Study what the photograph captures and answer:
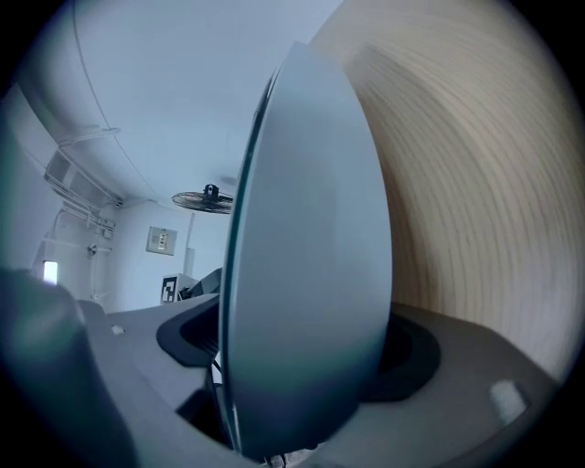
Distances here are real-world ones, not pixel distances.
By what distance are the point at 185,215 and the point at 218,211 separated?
1.523 metres

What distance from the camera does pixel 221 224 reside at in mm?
2694

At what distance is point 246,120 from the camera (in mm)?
753

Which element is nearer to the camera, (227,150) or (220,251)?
(227,150)

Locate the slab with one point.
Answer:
(311, 201)

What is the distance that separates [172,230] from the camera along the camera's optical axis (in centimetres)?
218.0

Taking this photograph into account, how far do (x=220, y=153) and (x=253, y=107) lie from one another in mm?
558

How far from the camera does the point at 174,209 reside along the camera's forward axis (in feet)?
7.229

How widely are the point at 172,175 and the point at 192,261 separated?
1.735m

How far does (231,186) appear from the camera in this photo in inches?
63.72

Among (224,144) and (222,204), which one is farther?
(222,204)

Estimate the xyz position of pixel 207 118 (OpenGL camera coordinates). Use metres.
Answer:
(-0.579, 0.782, -0.700)

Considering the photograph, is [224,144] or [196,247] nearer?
[224,144]

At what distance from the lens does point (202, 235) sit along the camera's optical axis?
8.198ft

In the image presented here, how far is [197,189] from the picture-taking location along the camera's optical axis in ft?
5.502

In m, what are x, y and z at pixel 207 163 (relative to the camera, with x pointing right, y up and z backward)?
(-0.829, 0.688, -1.170)

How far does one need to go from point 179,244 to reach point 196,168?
1.777 metres

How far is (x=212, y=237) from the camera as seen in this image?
2602mm
